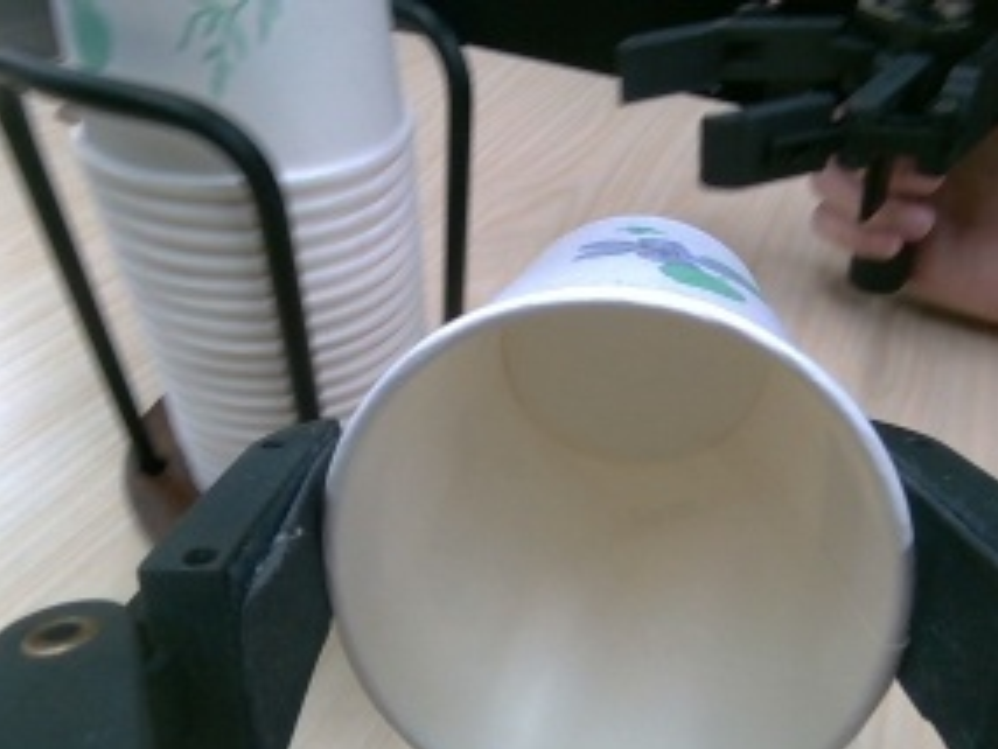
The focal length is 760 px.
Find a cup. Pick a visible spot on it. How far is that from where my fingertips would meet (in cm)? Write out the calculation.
Where the fingertips would meet: pixel (580, 471), depth ≈ 11.4 cm
Cup: pixel (621, 526), depth ≈ 13.4 cm
Ahead = object depth − fingertip depth = 13.4 − 11.4 = 2.0 cm
Right of the fingertips ≈ 0.9 cm
Down from the fingertips ≈ 1.1 cm
Straight-line distance = √(ahead² + right² + down²) = √(2.0² + 0.9² + 1.1²) = 2.5 cm
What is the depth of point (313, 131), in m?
0.146
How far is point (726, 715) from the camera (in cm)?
9.2
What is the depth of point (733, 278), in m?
0.096
